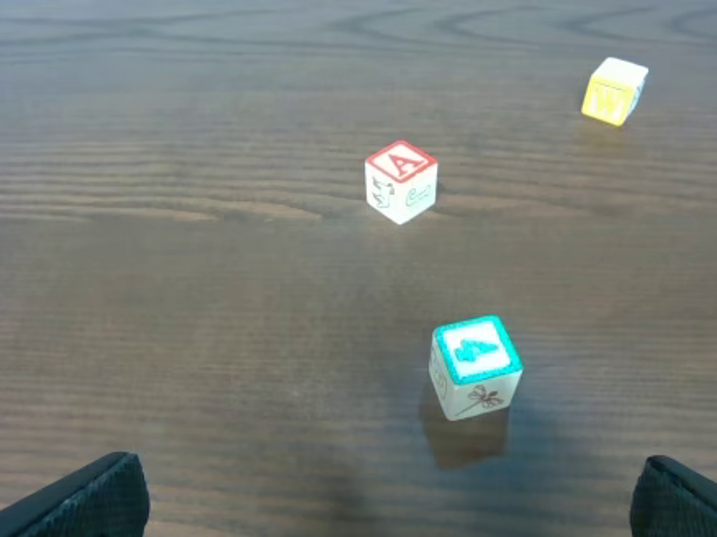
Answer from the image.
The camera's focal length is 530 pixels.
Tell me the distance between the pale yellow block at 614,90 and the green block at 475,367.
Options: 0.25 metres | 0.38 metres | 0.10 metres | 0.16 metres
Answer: 0.25 metres
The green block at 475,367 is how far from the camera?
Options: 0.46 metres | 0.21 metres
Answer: 0.21 metres
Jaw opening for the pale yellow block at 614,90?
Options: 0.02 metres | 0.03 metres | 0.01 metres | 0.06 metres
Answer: 0.03 metres
